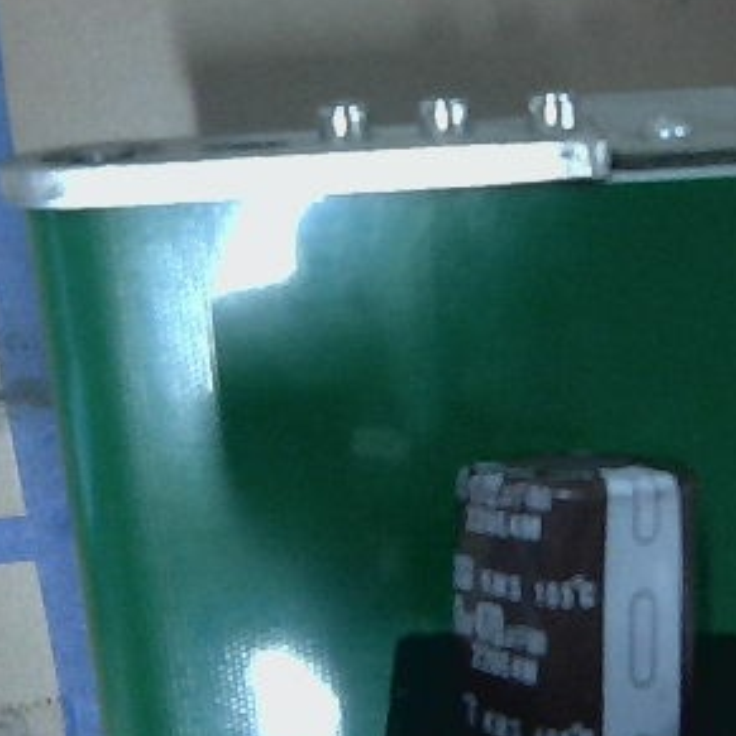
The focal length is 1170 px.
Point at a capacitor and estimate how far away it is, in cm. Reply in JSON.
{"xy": [575, 618], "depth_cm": 12.8}
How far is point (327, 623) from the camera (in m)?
0.177
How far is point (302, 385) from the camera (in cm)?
16.8
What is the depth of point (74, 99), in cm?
22.1
